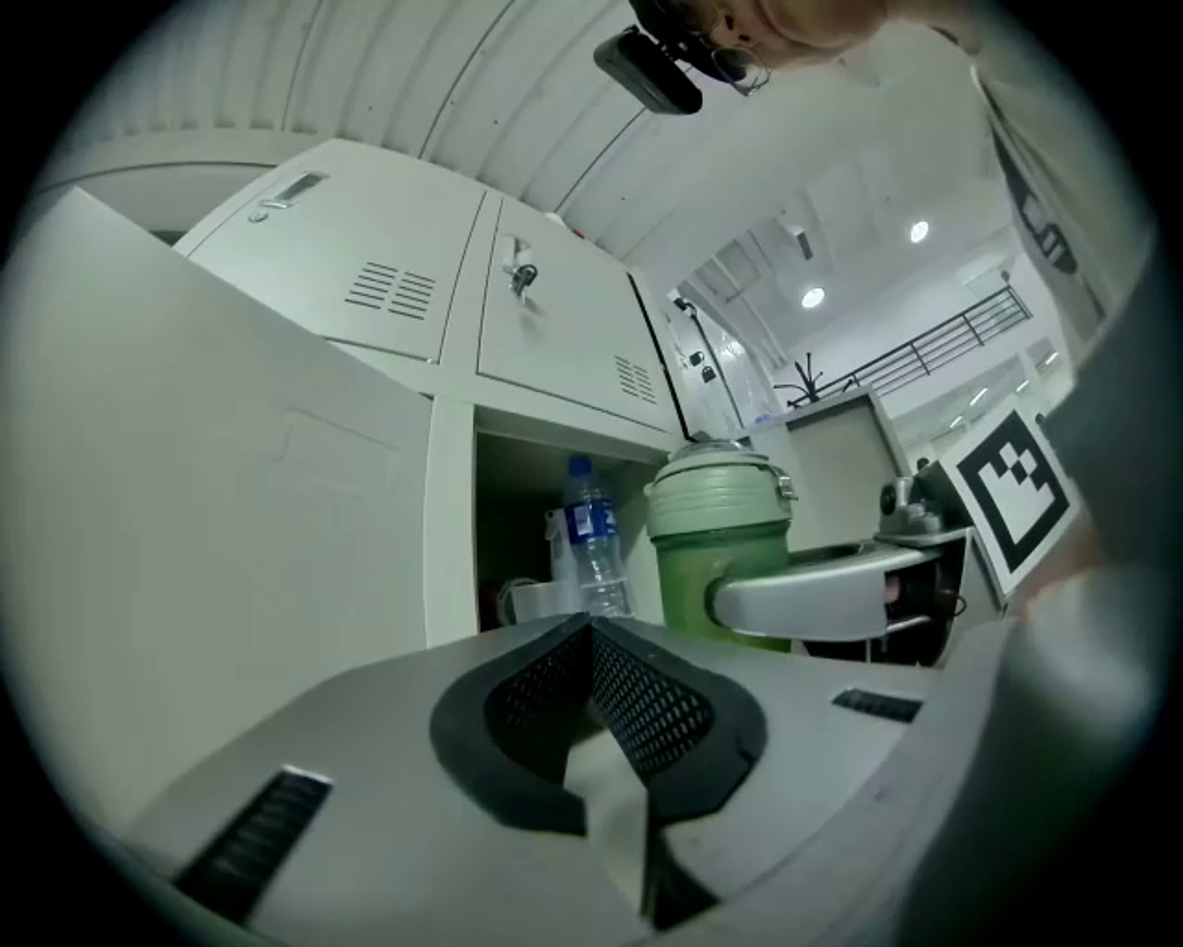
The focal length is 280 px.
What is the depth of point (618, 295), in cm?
44.4
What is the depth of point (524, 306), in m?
0.274
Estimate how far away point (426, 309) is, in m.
0.197
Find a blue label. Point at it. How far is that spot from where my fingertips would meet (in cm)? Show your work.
Where the fingertips would meet: pixel (611, 602), depth ≈ 11.0 cm
Blue label: pixel (588, 520), depth ≈ 32.8 cm
Ahead = object depth - fingertip depth = 32.8 - 11.0 = 21.8 cm
Right of the fingertips ≈ -1.3 cm
Down from the fingertips ≈ 0.2 cm
Distance = sqrt(ahead^2 + right^2 + down^2) = sqrt(21.8^2 + (-1.3)^2 + 0.2^2) = 21.8 cm
